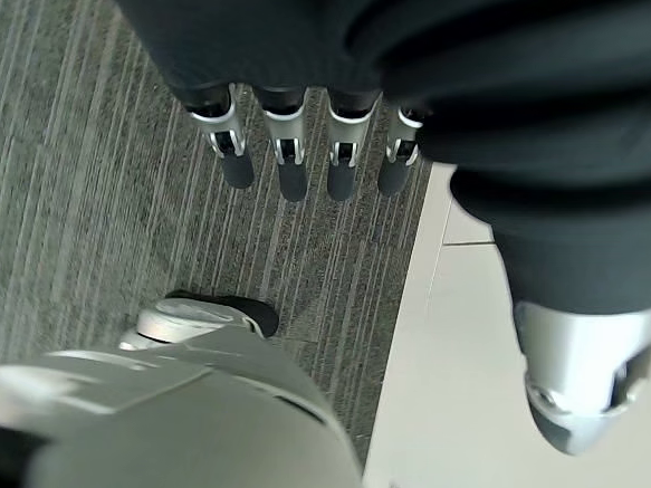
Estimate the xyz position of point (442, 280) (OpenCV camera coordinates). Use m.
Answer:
(0.193, 0.061, 0.564)

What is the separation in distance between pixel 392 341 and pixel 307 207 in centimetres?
30.3

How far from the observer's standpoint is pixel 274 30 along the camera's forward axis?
0.212 feet

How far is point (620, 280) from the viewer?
0.062 m

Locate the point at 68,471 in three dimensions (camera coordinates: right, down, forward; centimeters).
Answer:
(-6.3, 5.6, 8.5)

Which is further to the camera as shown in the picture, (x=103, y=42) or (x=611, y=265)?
(x=103, y=42)

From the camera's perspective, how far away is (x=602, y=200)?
55 mm

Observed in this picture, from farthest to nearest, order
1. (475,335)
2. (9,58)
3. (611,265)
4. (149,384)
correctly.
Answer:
1. (9,58)
2. (475,335)
3. (149,384)
4. (611,265)

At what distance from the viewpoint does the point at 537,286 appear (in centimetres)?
7.1

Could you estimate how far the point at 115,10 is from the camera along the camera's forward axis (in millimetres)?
576

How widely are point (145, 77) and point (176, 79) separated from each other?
1.965 feet

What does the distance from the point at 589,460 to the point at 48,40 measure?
0.854 metres

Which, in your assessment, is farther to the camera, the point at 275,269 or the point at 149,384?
the point at 275,269

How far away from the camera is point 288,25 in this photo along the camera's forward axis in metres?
0.063

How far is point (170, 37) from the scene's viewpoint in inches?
2.81

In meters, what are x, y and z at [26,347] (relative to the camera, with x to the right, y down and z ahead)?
(-0.457, 0.160, 0.546)

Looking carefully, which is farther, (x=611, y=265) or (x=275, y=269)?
(x=275, y=269)

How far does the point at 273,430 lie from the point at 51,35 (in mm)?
687

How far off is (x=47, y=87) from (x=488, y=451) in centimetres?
79.0

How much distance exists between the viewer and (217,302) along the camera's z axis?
1.971ft

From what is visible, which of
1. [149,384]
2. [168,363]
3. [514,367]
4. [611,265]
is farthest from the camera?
[514,367]

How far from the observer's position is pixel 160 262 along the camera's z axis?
0.585 meters

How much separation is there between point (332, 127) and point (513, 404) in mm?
396
